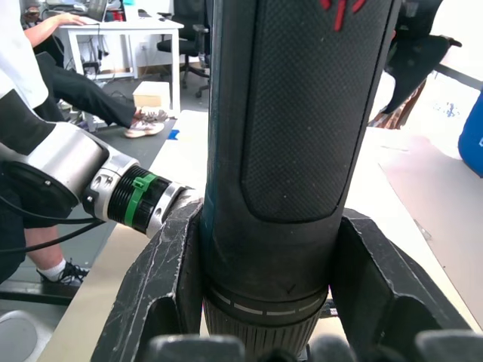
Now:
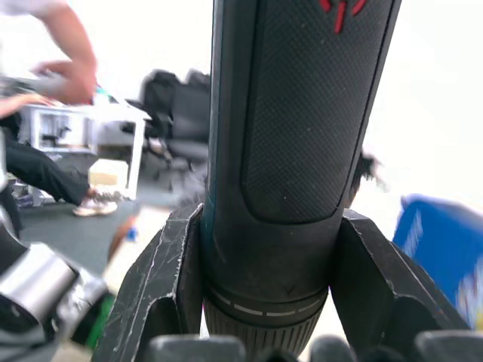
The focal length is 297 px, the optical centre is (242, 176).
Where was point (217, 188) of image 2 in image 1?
on the gripper
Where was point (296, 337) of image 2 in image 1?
on the gripper
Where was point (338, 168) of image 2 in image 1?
on the gripper
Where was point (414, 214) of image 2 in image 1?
out of view
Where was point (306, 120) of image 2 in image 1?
on the gripper
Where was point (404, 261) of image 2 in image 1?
on the gripper
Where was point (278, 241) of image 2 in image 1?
on the gripper
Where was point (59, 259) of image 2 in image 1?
[87, 138]
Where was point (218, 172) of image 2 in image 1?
on the gripper
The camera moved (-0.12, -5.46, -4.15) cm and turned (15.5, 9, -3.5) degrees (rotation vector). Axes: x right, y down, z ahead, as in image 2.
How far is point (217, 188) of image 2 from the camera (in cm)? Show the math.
Same point in image 1: it moves with the camera, so can't triangulate
Estimated depth ≈ 6.5 cm
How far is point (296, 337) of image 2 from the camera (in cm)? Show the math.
Same point in image 1: it moves with the camera, so can't triangulate
Estimated depth ≈ 8.1 cm
